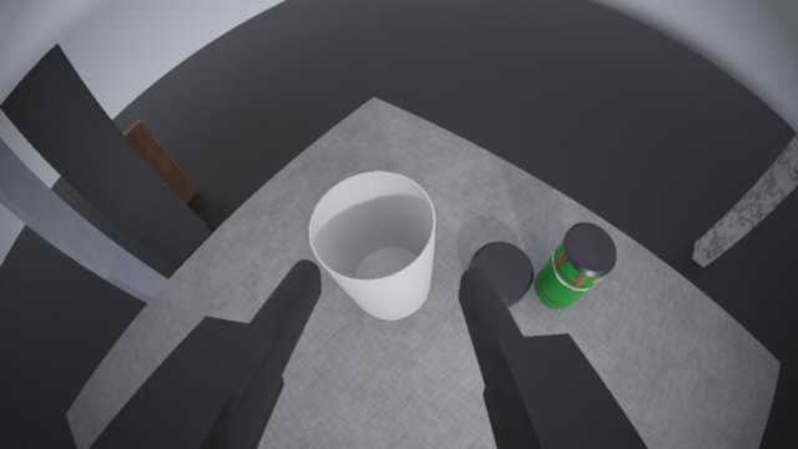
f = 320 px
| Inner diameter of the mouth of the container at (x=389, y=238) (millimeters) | 117 |
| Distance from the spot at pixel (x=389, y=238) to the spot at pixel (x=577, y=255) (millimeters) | 243 |
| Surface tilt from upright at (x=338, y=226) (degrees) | 2 |
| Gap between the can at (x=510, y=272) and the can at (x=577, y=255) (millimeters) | 10 |
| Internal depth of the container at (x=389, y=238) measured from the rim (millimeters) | 153 |
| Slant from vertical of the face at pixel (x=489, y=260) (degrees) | 90 |
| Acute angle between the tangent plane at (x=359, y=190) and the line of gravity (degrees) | 2 |
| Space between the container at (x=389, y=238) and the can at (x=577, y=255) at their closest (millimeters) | 138 |
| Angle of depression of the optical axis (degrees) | 58 |
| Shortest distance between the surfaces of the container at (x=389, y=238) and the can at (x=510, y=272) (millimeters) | 48 |
